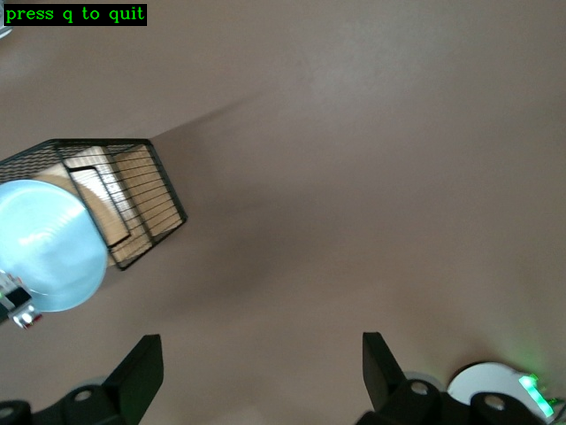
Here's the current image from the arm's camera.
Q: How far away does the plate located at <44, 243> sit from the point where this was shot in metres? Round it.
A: 0.46 m.
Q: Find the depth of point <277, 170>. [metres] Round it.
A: 0.60 m.
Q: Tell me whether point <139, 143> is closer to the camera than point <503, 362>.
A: Yes.
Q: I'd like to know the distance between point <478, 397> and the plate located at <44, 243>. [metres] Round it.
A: 0.53 m.
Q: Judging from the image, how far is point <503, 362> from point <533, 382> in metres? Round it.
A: 0.06 m.
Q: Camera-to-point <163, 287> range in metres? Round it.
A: 0.66 m.
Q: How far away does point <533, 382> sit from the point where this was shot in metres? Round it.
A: 0.65 m.
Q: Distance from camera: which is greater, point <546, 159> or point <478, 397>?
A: Point <546, 159>.
